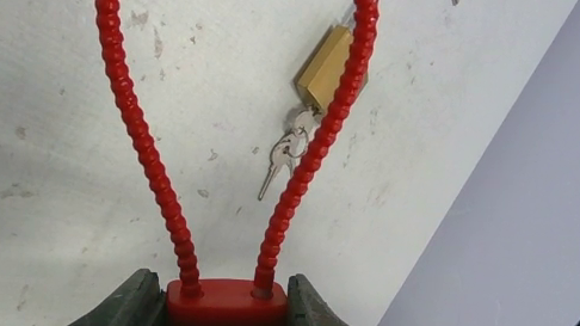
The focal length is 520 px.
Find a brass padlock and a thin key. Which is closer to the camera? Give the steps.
Brass padlock: at (320, 74), depth ≈ 30.8 cm
Thin key: at (281, 160), depth ≈ 34.5 cm
Compare the depths: 30.8 < 34.5
Answer: brass padlock
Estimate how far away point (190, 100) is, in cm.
26.0
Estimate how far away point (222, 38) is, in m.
0.256
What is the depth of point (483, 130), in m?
0.658
